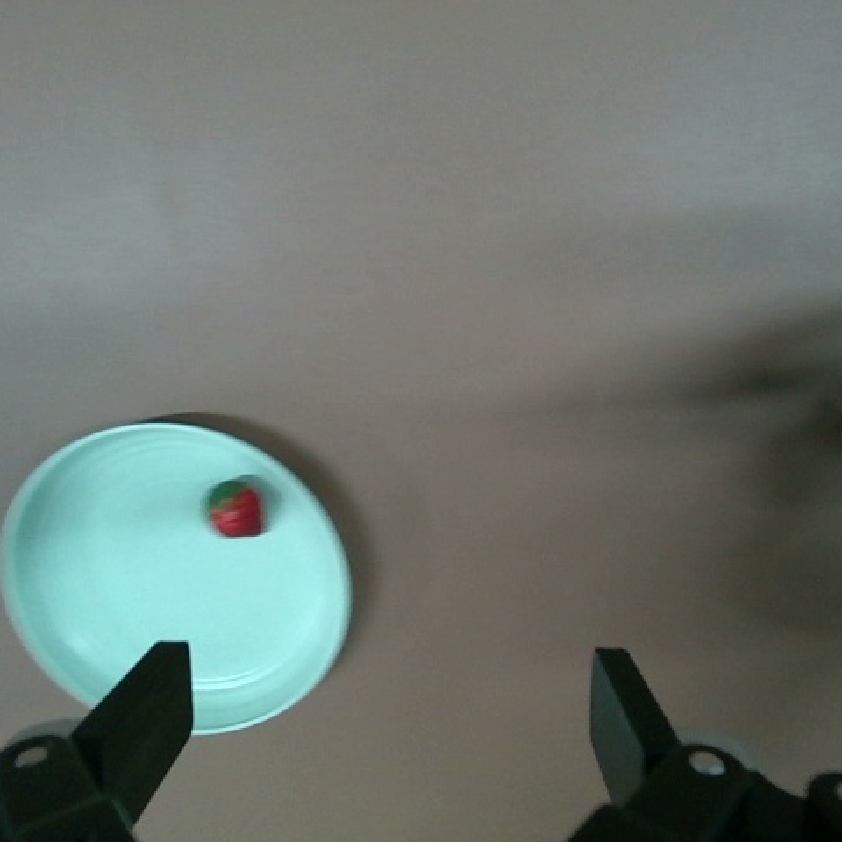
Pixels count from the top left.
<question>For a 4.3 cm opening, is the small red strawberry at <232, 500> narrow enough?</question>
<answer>yes</answer>
